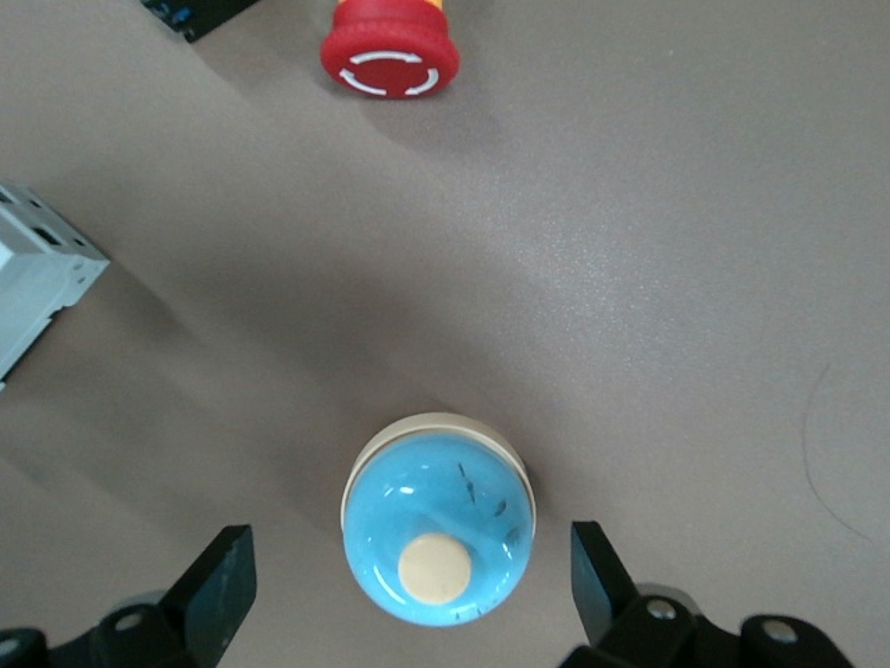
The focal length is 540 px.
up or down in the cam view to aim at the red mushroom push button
up
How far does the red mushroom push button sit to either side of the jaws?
left 4 mm
